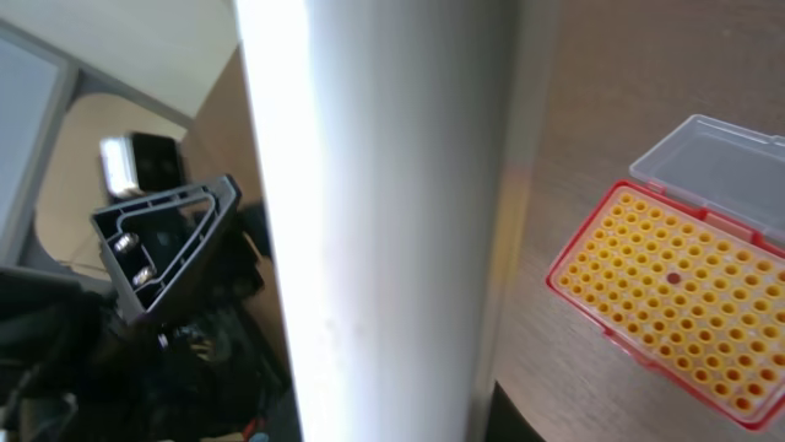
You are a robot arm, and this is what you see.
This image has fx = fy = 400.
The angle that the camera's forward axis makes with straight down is 40 deg.
